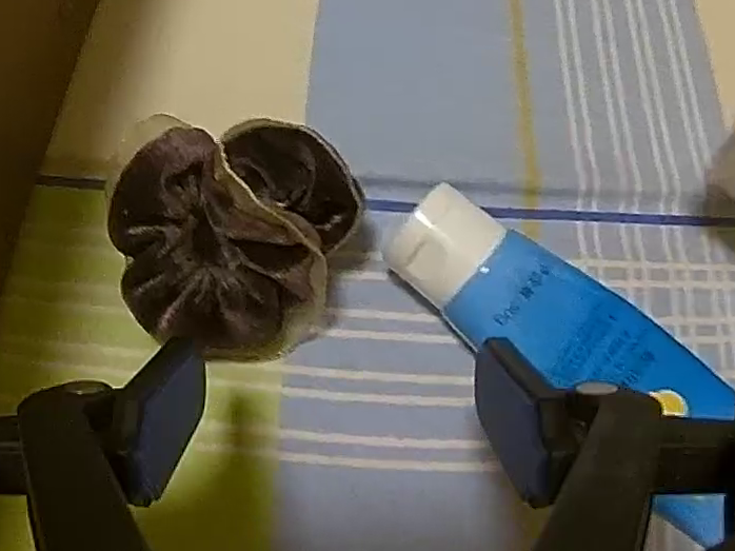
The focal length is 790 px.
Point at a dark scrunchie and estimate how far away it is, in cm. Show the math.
Pixel: (225, 232)
Edge pixels: (108, 236), (345, 238)
Size in the image = √((345 − 108)² + (238 − 236)²) = 237 px
Actual size ≈ 5.7 cm
Distance from the camera = focal length × actual size / size in the image = 790 × 5.7 / 237 = 19.0 cm
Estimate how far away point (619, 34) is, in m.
0.258
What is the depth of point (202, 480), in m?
0.178
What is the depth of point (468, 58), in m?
0.248
